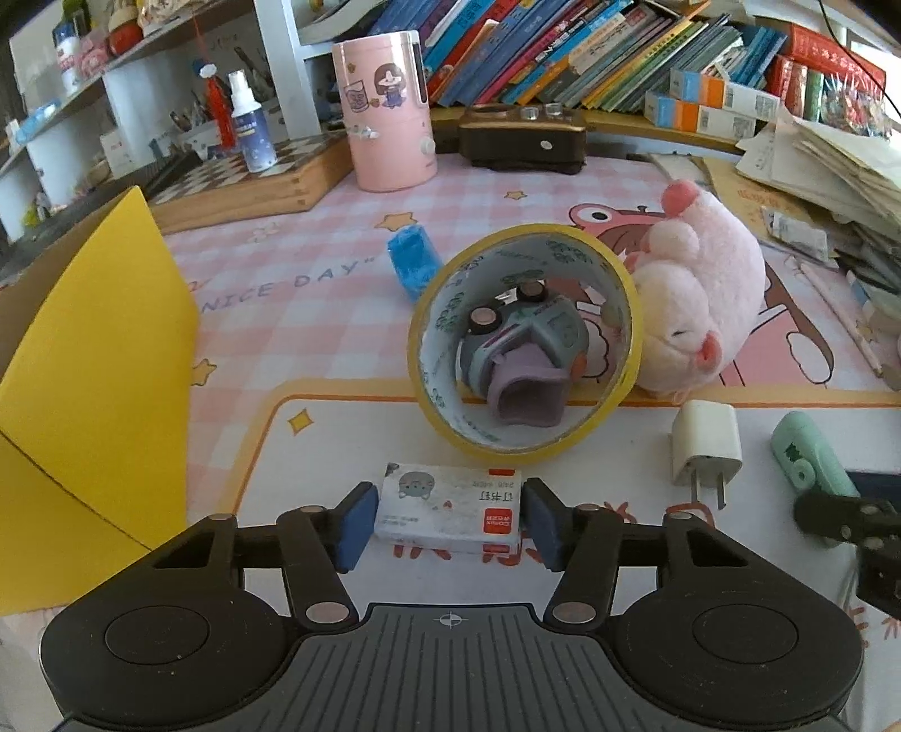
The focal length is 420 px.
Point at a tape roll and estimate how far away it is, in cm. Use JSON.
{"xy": [530, 253], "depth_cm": 15.9}
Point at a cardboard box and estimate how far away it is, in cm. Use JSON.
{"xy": [451, 509], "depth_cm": 15.1}
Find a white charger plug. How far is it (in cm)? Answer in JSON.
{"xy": [705, 446], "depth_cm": 14.3}
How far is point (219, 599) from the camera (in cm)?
5.8
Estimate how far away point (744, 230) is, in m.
0.16
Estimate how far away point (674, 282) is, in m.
0.16
